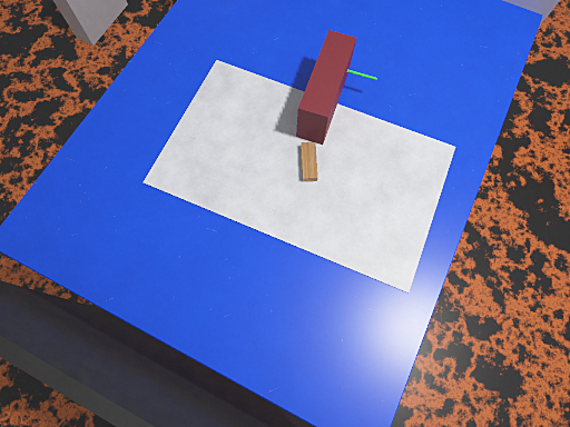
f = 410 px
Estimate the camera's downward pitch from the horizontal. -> 70°.
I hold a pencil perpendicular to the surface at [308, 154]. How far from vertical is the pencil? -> 0°.
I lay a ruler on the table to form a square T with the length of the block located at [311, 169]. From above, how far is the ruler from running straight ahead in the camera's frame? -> 88°.
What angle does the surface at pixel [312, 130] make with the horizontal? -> 90°.
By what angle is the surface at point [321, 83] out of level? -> 0°.
